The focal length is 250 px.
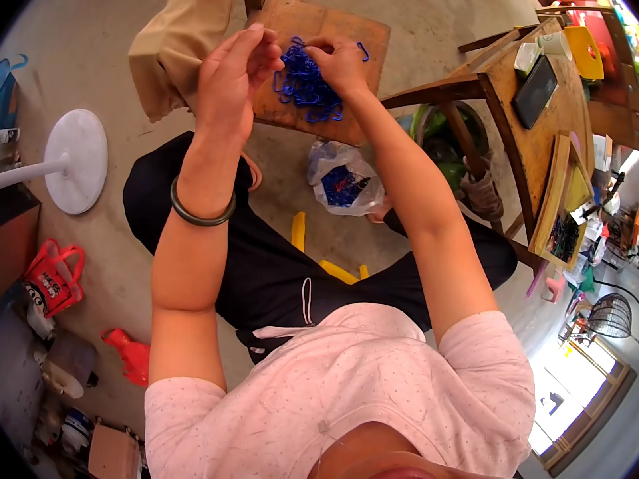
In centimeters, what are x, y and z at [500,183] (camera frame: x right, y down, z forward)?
(91.6, -27.9, 97.4)

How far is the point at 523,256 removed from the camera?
1.626ft

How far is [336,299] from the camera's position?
41.1 cm

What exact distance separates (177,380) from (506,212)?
55.94 inches

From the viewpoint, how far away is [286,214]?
2.558 feet

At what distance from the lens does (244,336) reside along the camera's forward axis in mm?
391

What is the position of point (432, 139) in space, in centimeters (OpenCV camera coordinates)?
(35.5, -31.5, 66.8)

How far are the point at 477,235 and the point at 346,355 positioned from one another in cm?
52.8

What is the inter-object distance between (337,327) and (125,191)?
0.367m

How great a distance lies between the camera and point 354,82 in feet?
0.925

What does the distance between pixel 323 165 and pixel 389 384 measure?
18.92 inches

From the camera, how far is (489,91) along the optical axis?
277 mm

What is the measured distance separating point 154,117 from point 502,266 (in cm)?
76.8

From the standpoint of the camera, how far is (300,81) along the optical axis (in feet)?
1.260

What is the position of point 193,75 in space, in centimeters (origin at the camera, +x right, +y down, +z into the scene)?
(-12.2, -15.5, 17.3)

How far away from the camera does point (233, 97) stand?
162mm

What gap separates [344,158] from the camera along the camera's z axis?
1.752 ft

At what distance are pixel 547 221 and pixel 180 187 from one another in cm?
64.2
